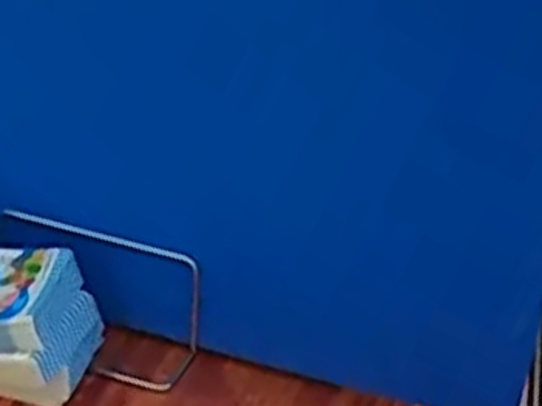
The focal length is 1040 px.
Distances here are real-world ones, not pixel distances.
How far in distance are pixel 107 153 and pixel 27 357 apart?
142 millimetres

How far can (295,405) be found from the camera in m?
0.670

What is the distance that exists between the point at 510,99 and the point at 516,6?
0.085m

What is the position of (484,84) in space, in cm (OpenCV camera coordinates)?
(11.2, -6.2, 55.2)

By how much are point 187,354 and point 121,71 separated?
19.2 cm

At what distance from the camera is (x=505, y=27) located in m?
0.506

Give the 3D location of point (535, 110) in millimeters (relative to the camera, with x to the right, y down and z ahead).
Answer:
(144, -50, 574)

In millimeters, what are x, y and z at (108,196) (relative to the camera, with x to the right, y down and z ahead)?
(-107, -4, 690)

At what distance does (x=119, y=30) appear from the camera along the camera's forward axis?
618 mm

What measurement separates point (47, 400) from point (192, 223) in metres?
0.145

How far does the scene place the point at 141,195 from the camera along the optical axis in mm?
679

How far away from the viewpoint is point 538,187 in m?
0.625

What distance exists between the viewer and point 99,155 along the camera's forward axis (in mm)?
679

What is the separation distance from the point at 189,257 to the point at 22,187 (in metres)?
0.127

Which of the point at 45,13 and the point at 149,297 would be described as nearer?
the point at 45,13

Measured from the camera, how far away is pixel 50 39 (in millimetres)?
645

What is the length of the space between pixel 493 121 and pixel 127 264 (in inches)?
10.42

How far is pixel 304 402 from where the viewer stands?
0.675 m

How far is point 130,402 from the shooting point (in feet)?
2.186
